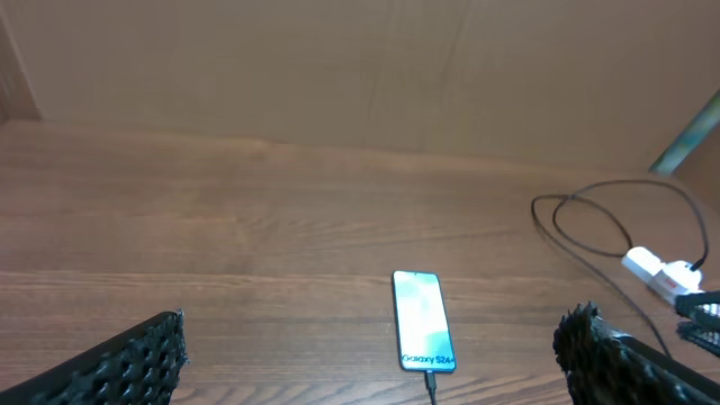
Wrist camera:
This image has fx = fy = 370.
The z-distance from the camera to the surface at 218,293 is 51.5 cm.
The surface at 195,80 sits 72.4 cm from the camera.
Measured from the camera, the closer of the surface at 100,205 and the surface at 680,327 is the surface at 680,327.
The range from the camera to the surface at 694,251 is 77.6 cm.
